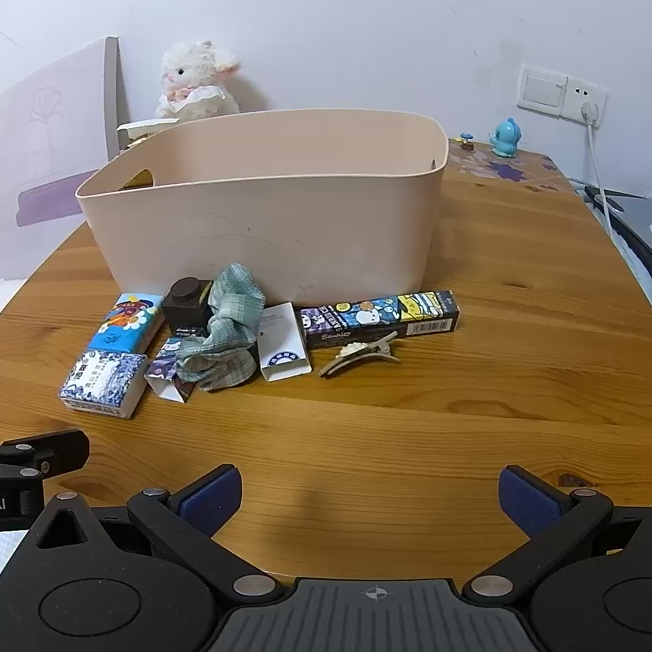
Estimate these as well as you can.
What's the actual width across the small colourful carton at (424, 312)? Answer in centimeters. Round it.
I'd say 3 cm.
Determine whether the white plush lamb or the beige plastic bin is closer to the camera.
It looks like the beige plastic bin is nearer.
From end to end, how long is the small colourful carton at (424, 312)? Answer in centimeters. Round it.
Around 11 cm long.
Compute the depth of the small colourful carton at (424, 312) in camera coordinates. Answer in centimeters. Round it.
Its depth is about 28 cm.
